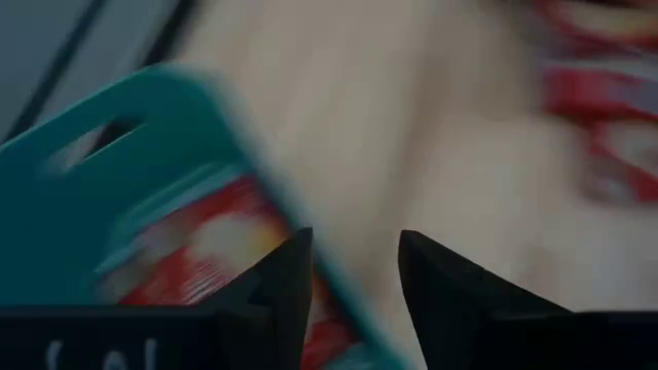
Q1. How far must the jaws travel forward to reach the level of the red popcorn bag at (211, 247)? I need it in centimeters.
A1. 14.1 cm

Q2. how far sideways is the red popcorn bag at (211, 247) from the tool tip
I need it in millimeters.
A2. 108 mm left

